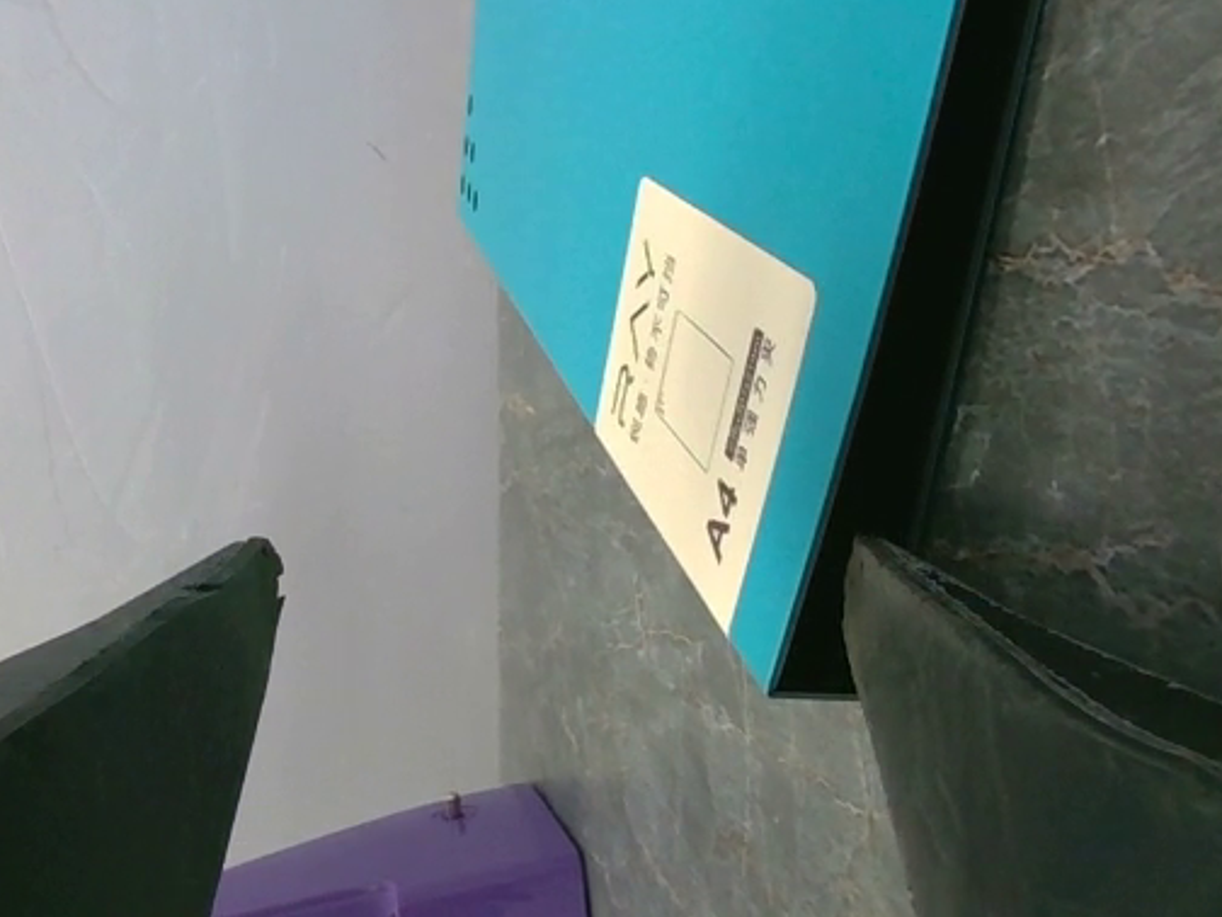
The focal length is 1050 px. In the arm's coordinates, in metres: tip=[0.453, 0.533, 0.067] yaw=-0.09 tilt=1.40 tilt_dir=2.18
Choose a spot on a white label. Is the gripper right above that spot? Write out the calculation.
White label: pixel (704, 401)
Going straight down, the gripper lands at: (758, 552)
Offset right in the picture ≈ -0.023 m
Offset up in the picture ≈ 0.023 m
Picture right, in the arm's axes = (cos(yaw), sin(yaw)) = (cos(-0.09), sin(-0.09)) = (0.996, -0.090)
Picture up, in the arm's axes = (-sin(yaw), cos(yaw)) = (0.090, 0.996)
Move = offset right × picture right + offset up × picture up = -0.023 × (0.996, -0.090) + 0.023 × (0.090, 0.996) = (-0.021, 0.025) m
Target = tip + move = (0.453, 0.533) + (-0.021, 0.025) = (0.432, 0.558) m
Length of the move = √((-0.021)² + 0.025²) = 0.033 m
Lined up (within 0.02 m)? 0.033 ≥ 0.02, so no
